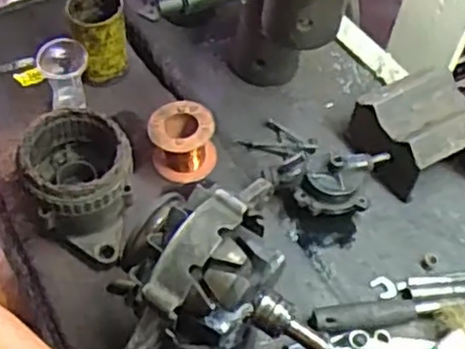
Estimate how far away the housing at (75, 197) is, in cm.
80.2
